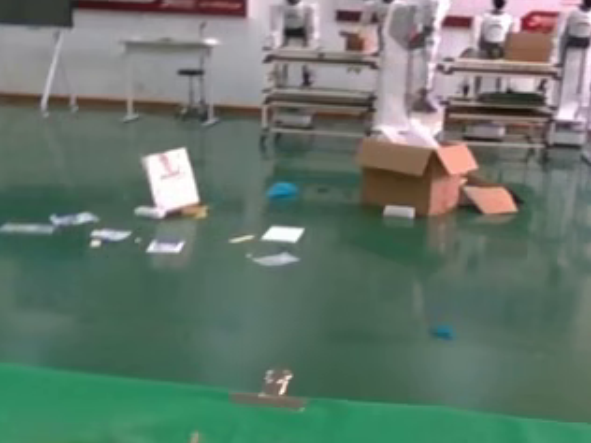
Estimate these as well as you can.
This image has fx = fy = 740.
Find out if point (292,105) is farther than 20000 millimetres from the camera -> No
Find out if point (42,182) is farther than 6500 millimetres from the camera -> No
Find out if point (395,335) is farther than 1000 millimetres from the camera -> Yes
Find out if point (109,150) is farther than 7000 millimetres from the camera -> No
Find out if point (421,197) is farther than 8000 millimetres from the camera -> No
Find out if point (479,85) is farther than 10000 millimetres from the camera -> No
